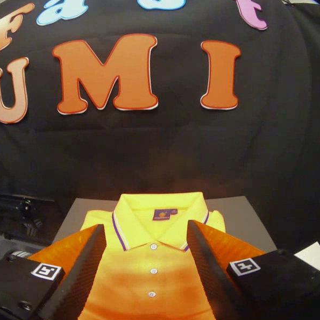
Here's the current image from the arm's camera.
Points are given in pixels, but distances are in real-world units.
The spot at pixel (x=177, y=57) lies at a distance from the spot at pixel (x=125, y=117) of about 31.5 centimeters.
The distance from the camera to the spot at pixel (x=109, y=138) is 65.0 centimeters.
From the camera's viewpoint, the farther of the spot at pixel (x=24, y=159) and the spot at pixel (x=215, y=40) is the spot at pixel (x=24, y=159).
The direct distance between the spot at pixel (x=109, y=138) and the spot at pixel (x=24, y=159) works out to 48.5 centimeters.
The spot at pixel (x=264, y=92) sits 58.5 centimeters from the camera.
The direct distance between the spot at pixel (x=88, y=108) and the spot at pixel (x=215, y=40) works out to 56.6 centimeters.
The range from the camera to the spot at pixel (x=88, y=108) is 58.4 centimeters.
